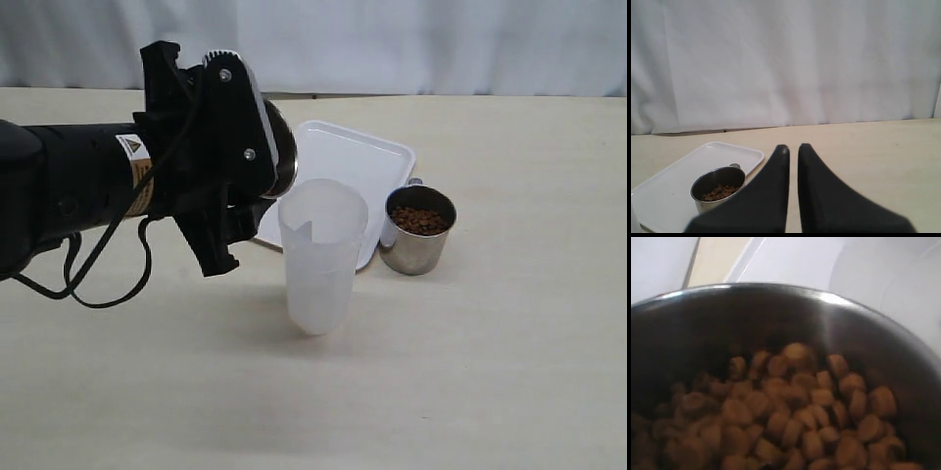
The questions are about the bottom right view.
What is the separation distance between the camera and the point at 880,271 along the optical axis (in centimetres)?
18.6

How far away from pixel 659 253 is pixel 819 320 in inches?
17.98

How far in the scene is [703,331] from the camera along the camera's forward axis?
12.1 cm

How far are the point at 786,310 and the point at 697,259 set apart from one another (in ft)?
1.530

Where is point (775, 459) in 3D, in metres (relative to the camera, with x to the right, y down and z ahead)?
(-0.002, 0.019, 0.072)

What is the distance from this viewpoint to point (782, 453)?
7.6 cm

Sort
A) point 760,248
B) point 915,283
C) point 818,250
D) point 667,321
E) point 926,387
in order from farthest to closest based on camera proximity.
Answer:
point 760,248
point 818,250
point 915,283
point 667,321
point 926,387

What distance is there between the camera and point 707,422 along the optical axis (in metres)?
0.087

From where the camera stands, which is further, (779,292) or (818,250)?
(818,250)

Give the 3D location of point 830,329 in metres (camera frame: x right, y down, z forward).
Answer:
(0.013, -0.007, 0.117)

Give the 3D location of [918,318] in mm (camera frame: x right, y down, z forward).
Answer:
(69, -19, 210)

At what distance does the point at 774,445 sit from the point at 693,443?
0.016m

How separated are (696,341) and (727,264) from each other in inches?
15.65

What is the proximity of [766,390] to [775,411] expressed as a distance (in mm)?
12

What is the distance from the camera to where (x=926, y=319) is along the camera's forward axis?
213mm

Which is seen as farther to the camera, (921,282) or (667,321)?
(921,282)

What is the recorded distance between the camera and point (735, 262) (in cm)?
49.0

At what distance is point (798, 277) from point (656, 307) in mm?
310

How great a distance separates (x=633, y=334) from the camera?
0.108 m

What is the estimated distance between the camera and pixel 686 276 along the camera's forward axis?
1.809 ft

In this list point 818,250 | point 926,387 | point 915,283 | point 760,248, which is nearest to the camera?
point 926,387

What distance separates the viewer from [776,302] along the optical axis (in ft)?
0.392

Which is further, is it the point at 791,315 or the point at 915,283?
the point at 915,283
